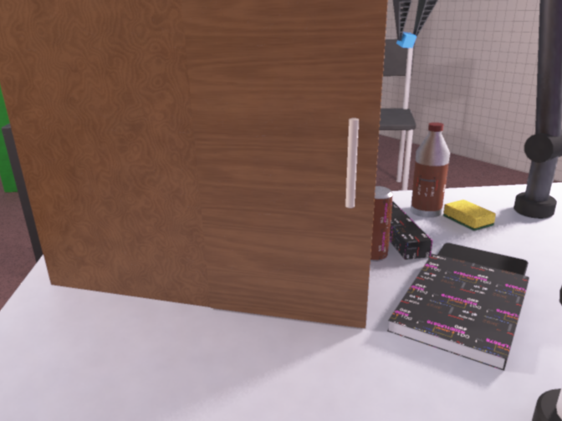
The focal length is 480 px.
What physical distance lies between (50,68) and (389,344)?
2.063 feet

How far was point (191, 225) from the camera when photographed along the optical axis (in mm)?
721

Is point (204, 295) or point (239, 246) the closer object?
point (239, 246)

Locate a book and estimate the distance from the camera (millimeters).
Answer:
(462,309), 735 millimeters

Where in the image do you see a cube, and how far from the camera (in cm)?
(407,40), 125.3 cm

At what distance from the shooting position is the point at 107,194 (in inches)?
28.87

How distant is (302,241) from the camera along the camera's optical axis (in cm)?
68.5

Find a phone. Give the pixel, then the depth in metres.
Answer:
(484, 258), 0.897 metres

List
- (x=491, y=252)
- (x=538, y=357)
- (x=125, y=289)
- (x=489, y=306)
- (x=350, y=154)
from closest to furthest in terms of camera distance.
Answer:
1. (x=350, y=154)
2. (x=538, y=357)
3. (x=489, y=306)
4. (x=125, y=289)
5. (x=491, y=252)

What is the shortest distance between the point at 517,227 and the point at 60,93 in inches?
35.81

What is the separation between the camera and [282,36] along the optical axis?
22.69 inches

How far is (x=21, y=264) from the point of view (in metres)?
2.170

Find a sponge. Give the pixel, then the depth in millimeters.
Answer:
(469, 215), 1018 millimeters

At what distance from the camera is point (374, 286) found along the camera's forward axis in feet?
2.728

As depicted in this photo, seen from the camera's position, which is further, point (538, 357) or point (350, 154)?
point (538, 357)

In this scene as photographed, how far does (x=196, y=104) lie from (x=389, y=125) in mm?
2040

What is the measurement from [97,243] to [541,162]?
0.891m

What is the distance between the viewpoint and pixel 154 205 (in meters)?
0.722

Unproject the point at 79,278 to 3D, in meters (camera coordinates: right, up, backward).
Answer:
(-0.357, -0.121, -0.821)

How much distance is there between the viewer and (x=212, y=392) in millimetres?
610

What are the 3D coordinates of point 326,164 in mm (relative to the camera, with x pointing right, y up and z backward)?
(59, 61, -630)
